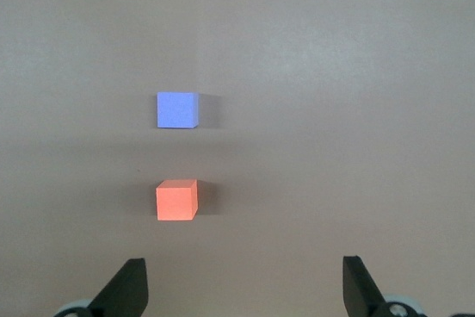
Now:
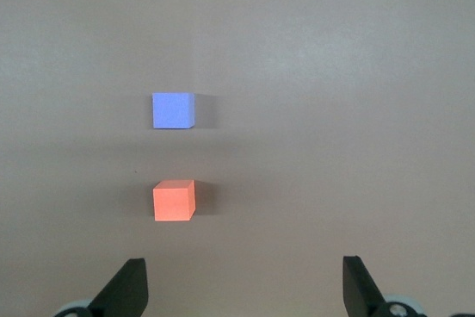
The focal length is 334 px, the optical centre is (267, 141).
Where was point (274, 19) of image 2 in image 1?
[278, 20]
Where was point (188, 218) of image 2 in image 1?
[190, 217]
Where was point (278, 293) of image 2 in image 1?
[279, 293]
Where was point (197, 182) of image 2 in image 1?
[200, 181]
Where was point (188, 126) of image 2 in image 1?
[192, 125]
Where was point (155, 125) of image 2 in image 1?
[159, 124]
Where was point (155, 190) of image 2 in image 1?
[158, 190]
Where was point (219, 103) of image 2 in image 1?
[223, 103]
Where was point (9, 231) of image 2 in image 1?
[10, 228]
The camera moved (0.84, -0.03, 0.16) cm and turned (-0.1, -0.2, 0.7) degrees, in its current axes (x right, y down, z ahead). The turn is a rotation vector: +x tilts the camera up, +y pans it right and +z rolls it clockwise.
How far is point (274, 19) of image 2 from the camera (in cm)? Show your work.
Match in image 1: (278, 20)
Lens distortion: small
With the camera's turn undone = (278, 20) rotated by (0.1, 0.2, -0.7) degrees = (278, 19)
Disparity in x = 278 - 274 = 4 px, too small to triangulate
Depth by eye: about 60.8 cm
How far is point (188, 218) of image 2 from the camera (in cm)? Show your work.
Match in image 1: (190, 217)
Lens distortion: small
With the camera's turn undone = (190, 217) rotated by (0.1, 0.2, -0.7) degrees = (192, 217)
Disparity in x = 192 - 188 = 4 px, too small to triangulate
Depth by eye: about 59.6 cm
